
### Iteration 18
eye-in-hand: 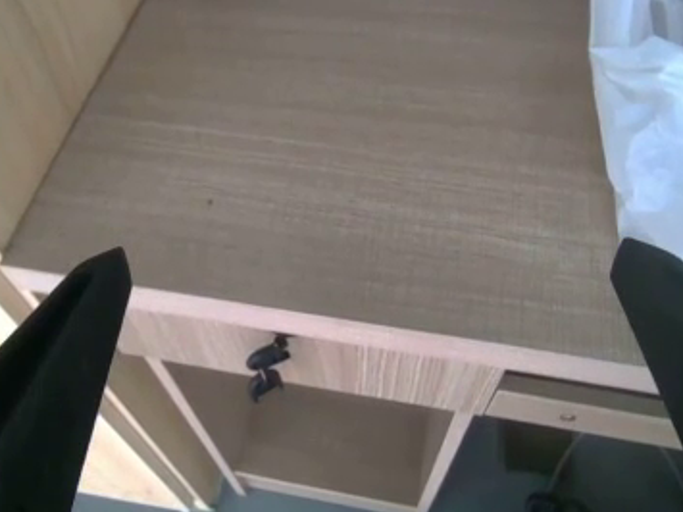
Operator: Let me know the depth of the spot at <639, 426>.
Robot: 45.6 centimetres
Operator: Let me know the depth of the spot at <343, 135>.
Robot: 44.3 centimetres
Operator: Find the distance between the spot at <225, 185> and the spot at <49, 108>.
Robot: 13.0 centimetres

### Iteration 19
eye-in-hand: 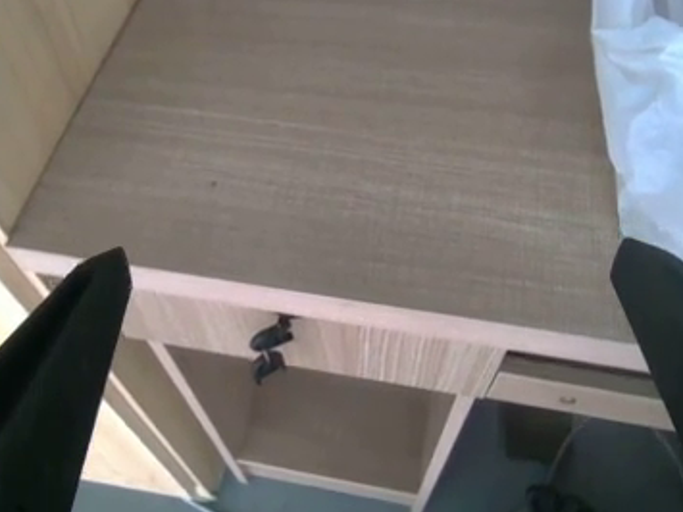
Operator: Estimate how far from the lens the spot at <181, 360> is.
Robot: 61.9 centimetres
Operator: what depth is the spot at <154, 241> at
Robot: 38.7 centimetres
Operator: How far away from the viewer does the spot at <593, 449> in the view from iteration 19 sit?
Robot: 103.9 centimetres

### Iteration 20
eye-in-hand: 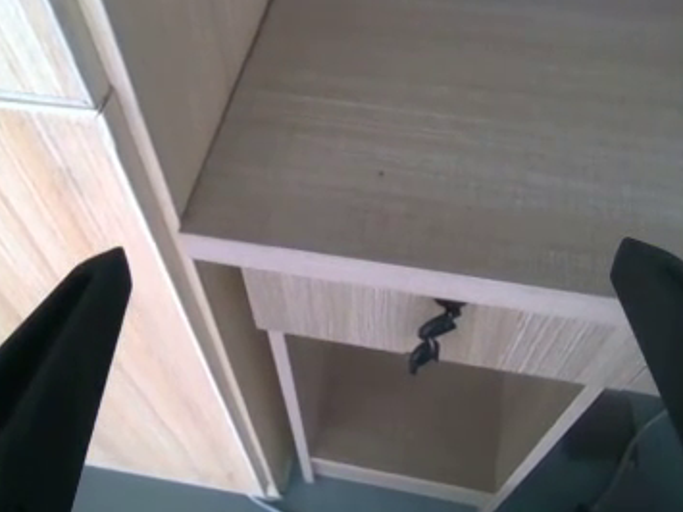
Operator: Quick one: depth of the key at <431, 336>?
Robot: 41.6 centimetres
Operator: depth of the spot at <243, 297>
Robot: 53.6 centimetres

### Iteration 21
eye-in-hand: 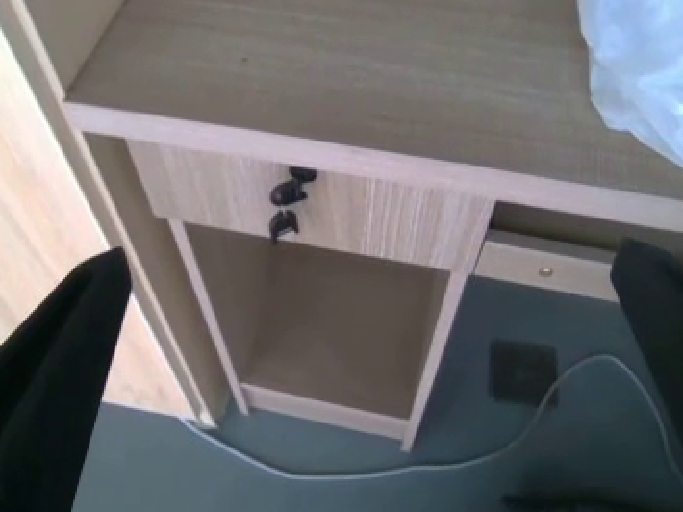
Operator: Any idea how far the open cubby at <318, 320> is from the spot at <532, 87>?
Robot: 63.3 centimetres
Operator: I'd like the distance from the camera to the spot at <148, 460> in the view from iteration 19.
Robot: 77.0 centimetres
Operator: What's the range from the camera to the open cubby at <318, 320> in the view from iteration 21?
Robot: 103.6 centimetres
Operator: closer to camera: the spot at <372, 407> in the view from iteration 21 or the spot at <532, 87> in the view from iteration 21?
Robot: the spot at <532, 87> in the view from iteration 21
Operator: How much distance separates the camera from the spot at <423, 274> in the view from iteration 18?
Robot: 37.9 centimetres
